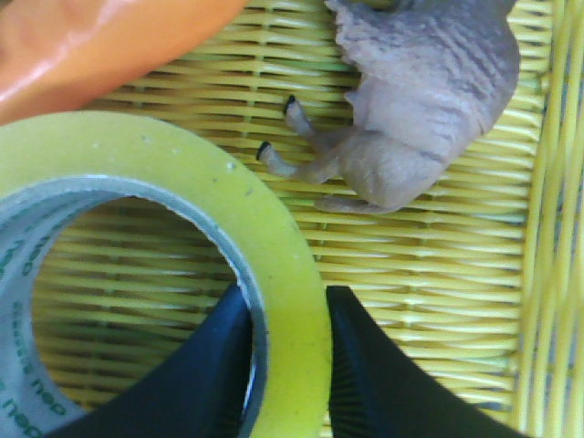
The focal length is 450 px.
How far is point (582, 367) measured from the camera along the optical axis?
0.13 metres

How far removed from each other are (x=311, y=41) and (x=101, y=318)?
118 millimetres

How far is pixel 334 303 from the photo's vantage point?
0.10 metres

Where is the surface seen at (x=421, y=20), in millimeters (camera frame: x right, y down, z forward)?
(37, -52, 126)

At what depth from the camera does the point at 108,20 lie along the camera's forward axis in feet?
0.39

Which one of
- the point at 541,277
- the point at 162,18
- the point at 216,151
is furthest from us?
the point at 541,277

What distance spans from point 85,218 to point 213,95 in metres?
0.06

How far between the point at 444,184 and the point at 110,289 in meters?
0.12

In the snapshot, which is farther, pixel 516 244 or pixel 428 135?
pixel 516 244

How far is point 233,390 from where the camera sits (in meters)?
0.08

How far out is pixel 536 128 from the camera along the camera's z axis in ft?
0.51

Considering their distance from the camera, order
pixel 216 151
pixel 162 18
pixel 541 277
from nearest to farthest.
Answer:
pixel 216 151, pixel 162 18, pixel 541 277

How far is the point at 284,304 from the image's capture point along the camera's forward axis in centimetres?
9.1

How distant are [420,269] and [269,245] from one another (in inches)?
3.09

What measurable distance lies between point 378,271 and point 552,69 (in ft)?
0.29

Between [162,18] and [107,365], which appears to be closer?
[162,18]

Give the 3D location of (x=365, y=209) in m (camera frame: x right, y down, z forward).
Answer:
(0.024, 0.000, 0.144)

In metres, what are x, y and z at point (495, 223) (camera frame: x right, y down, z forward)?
(0.070, 0.005, 0.153)

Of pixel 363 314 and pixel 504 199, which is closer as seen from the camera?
pixel 363 314

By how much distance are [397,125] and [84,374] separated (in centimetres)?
13.0

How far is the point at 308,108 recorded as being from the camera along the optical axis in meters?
0.15

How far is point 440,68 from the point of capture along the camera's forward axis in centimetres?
12.5

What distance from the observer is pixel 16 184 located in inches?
3.52
